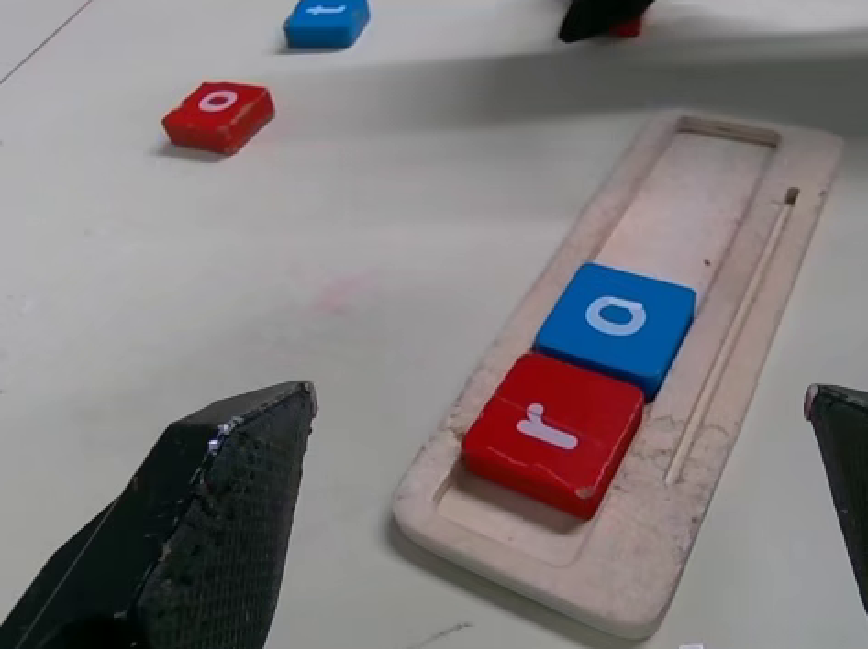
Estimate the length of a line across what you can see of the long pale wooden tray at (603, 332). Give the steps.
Real size ≈ 6.3 cm
Endpoints: (525, 297), (749, 397)
Size in the image = sqrt((749 - 525)^2 + (397 - 297)^2) = 245 px
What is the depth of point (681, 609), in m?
0.143
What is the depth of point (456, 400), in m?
0.179
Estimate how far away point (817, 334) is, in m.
0.184
